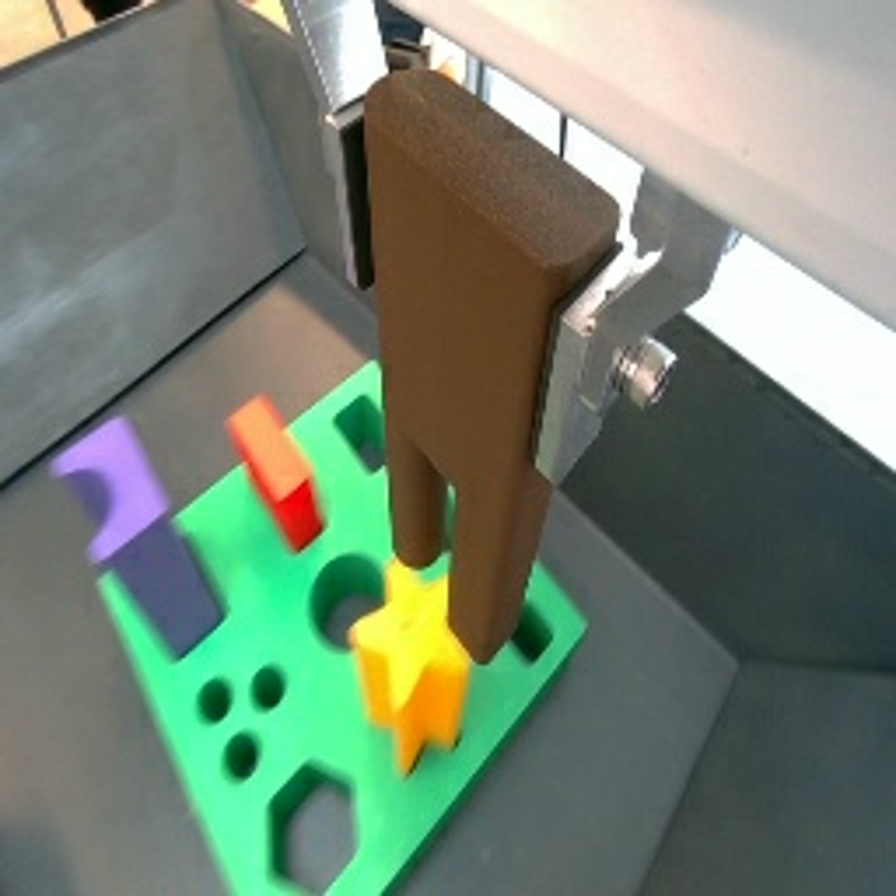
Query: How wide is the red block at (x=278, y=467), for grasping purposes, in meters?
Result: About 0.032 m.
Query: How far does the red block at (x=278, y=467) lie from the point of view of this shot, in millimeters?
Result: About 341 mm.
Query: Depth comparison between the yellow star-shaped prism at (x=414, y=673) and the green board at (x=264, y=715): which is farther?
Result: The green board.
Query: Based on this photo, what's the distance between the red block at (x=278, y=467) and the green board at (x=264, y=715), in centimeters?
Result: About 11.2 cm.
